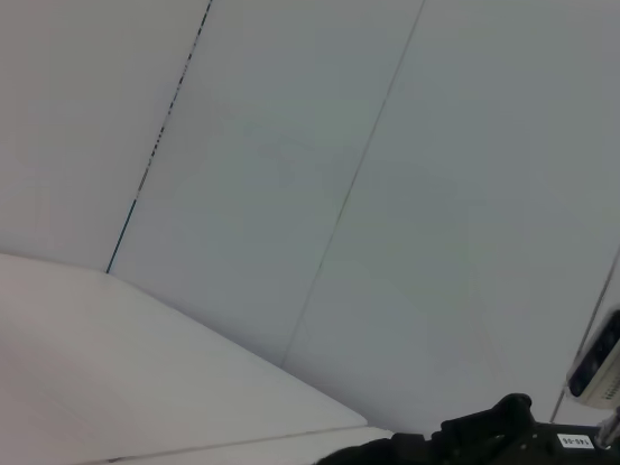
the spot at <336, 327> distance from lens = 0.971 metres
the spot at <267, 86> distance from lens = 1.079 metres
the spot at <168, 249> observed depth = 1.124 metres
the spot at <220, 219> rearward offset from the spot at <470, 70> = 0.154 metres
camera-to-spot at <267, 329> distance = 1.021 metres
